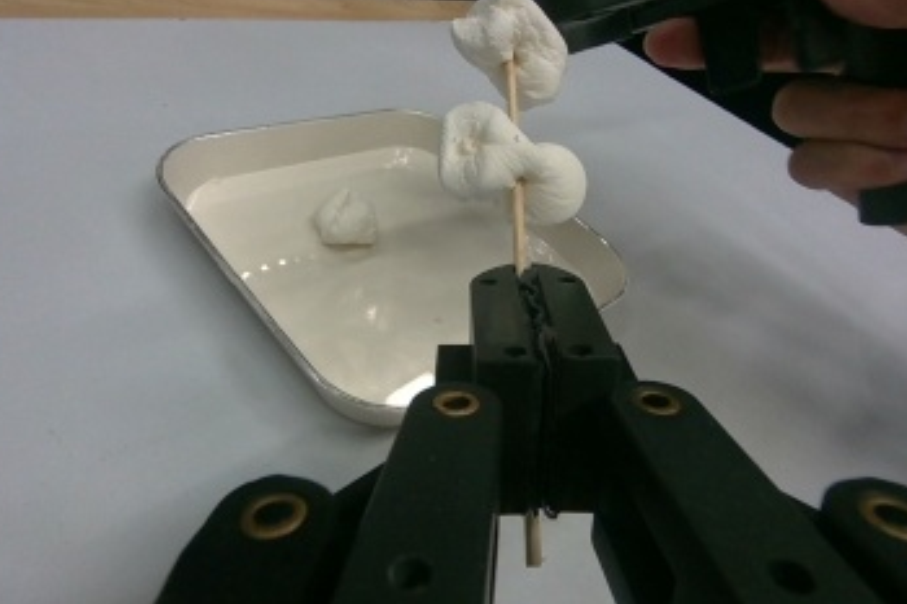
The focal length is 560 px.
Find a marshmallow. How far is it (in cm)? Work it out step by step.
Location: (504, 29)
Edge pixels: (488, 75), (545, 18)
Apparent size = √((545 - 488)² + (75 - 18)²) = 81 px
True size ≈ 2.0 cm
Distance = focal length · true size / apparent size = 560 · 2.0 / 81 = 13.8 cm
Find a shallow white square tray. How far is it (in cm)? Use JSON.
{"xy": [361, 307], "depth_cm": 20.5}
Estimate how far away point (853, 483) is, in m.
0.059
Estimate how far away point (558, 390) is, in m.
0.079
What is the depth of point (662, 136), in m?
0.420
